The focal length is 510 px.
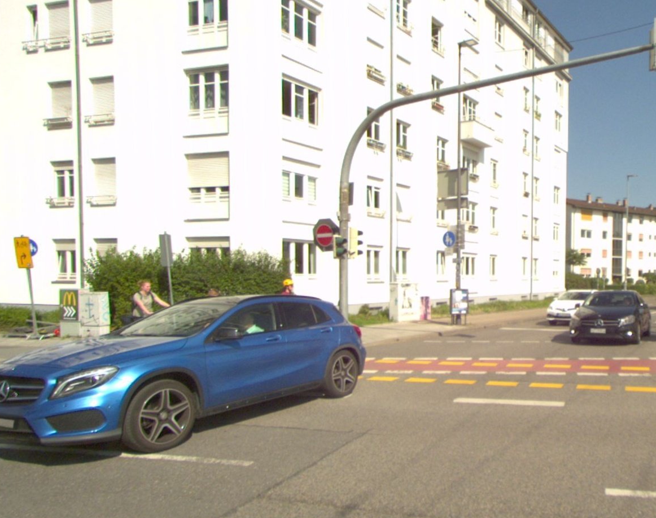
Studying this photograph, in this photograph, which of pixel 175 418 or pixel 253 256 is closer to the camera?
pixel 175 418

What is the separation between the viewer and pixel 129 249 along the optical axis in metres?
20.6

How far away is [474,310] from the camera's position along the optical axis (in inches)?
950

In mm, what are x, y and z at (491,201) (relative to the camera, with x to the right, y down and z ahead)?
(9252, -3321, 27912)

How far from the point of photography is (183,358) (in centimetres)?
583

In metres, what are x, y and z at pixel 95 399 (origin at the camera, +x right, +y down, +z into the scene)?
(-1.90, 1.24, 5.14)

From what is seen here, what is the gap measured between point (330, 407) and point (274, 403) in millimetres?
1079

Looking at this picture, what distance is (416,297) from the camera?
65.1ft

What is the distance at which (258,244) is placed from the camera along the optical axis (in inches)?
713

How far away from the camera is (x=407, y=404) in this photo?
7302 mm

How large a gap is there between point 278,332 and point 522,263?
2842 cm

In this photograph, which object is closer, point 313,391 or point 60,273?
point 313,391

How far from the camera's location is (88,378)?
5329mm

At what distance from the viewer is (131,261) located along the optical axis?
1826 centimetres

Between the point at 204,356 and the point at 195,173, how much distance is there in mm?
14300

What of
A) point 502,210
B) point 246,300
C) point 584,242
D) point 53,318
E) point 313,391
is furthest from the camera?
point 584,242

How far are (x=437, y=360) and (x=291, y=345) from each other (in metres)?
5.74

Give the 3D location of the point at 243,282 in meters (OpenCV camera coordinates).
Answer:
(-2.30, 0.76, 16.96)

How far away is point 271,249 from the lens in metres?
18.4

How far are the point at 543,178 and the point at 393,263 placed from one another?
715 inches

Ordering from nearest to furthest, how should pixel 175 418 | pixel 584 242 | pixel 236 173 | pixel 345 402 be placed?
pixel 175 418 → pixel 345 402 → pixel 236 173 → pixel 584 242

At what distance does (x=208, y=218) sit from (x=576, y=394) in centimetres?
1459

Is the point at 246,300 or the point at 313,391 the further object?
the point at 246,300
